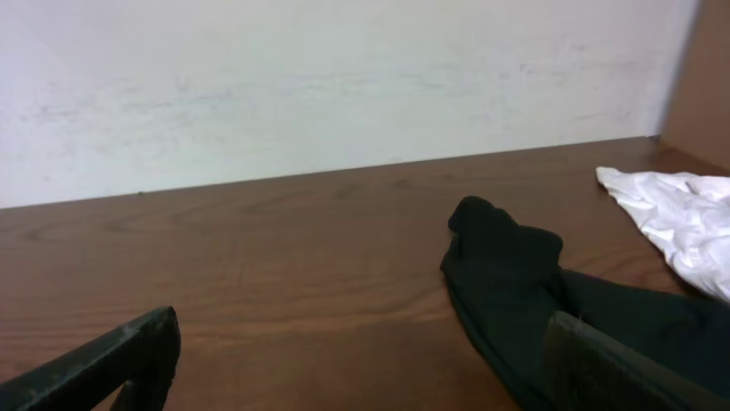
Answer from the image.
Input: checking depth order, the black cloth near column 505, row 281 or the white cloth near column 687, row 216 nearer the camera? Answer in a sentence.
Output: Looking at the black cloth near column 505, row 281 and the white cloth near column 687, row 216, the camera sits closer to the black cloth.
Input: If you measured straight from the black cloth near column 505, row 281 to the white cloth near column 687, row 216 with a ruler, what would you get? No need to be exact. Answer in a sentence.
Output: The Euclidean distance from the black cloth near column 505, row 281 to the white cloth near column 687, row 216 measures 26 cm.
